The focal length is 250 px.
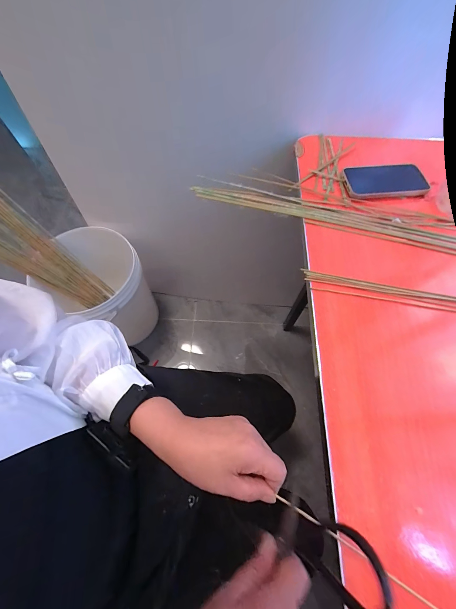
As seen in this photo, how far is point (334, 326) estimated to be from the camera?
1429 mm

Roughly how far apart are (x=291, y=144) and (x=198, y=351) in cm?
78.1

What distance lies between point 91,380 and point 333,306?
1327mm

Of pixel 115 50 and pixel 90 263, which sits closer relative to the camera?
pixel 115 50

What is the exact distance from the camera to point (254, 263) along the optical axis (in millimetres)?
1015

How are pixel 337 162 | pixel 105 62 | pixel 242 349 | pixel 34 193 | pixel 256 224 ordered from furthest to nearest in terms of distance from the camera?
pixel 34 193 → pixel 242 349 → pixel 256 224 → pixel 337 162 → pixel 105 62

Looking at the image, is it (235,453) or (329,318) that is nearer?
(235,453)

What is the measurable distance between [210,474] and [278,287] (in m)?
0.880

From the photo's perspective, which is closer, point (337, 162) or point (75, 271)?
point (337, 162)

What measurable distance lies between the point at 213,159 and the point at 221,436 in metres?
0.541

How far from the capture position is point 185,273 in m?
1.055

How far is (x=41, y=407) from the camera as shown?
0.756ft

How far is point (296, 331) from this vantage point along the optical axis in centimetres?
105.1

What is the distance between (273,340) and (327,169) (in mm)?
720

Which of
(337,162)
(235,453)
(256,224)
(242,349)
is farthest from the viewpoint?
(242,349)

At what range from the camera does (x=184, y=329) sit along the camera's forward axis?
1.093m

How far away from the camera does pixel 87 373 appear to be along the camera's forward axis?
291 mm

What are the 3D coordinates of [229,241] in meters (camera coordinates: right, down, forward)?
(0.006, -0.232, 0.930)

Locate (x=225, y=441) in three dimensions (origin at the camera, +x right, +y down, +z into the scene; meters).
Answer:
(-0.002, 0.136, 0.251)

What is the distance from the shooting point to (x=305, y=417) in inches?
38.25

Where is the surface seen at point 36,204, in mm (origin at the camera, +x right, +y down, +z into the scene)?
(-1068, -559, 1414)

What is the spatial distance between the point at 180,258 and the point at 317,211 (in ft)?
2.118

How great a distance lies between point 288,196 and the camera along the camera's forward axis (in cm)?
45.1
